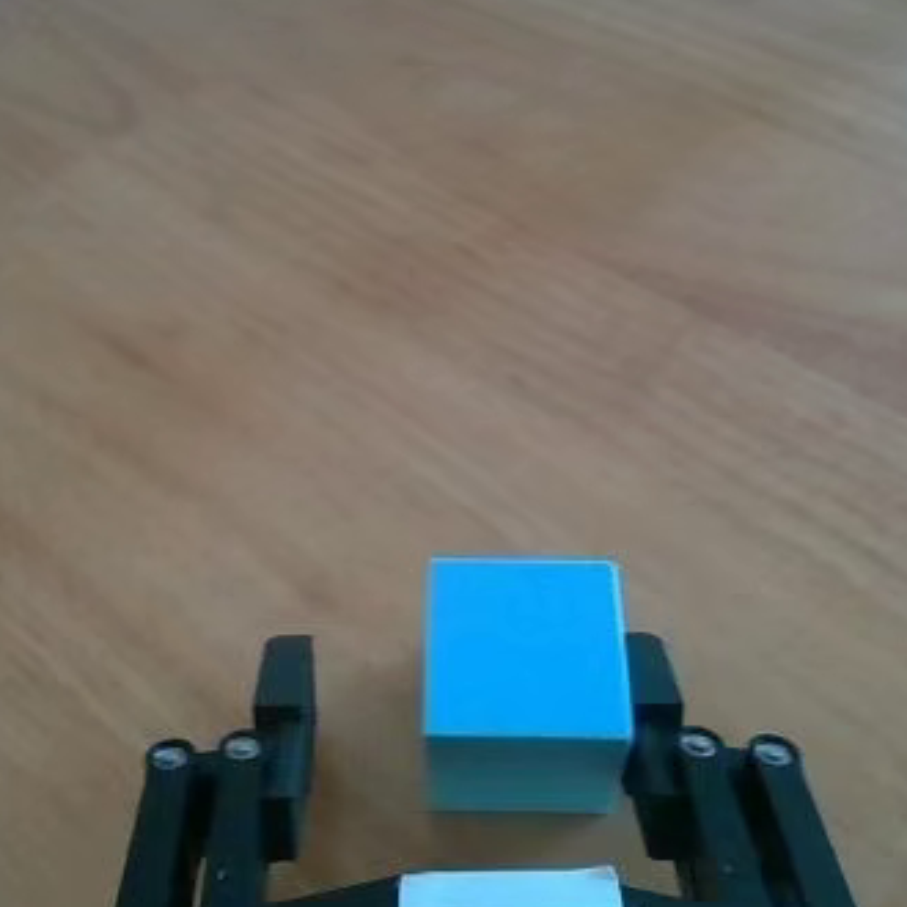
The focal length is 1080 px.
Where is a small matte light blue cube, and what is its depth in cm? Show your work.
Pixel: (520, 682)
Endpoints: (529, 559), (529, 812)
Size in pixels = 812 − 559 = 253 px
Real size ≈ 4.0 cm
Distance = focal length × real size / size in pixels = 1080 × 4.0 / 253 = 17.1 cm
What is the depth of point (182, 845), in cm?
13.5
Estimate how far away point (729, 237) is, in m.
0.27
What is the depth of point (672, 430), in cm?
22.7
